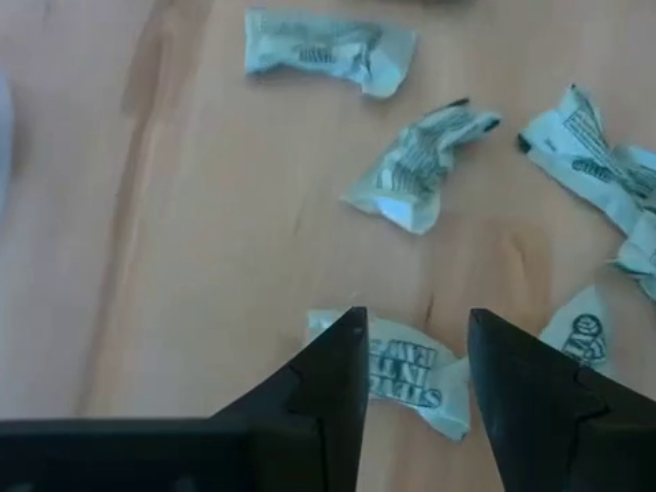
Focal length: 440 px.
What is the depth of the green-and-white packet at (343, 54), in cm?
14.8
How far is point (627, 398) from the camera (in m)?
0.06
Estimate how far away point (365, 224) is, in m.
0.15
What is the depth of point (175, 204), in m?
0.15
